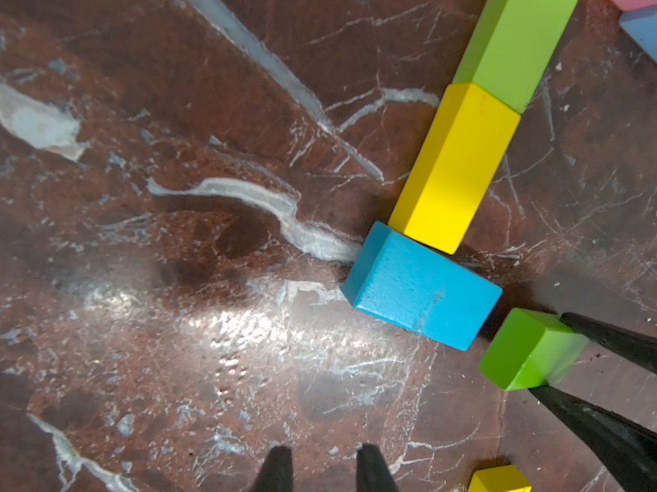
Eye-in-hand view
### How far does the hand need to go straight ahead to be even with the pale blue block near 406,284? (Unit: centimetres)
5.0 cm.

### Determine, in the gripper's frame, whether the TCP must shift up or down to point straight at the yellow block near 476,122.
Up.

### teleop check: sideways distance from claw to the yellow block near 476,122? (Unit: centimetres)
5.0 cm to the right.

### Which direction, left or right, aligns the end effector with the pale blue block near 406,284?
Right.

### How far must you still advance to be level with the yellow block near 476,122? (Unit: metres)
0.063 m.

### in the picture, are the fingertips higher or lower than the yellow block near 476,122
Lower.

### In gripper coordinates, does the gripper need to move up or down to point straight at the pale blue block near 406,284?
Up.

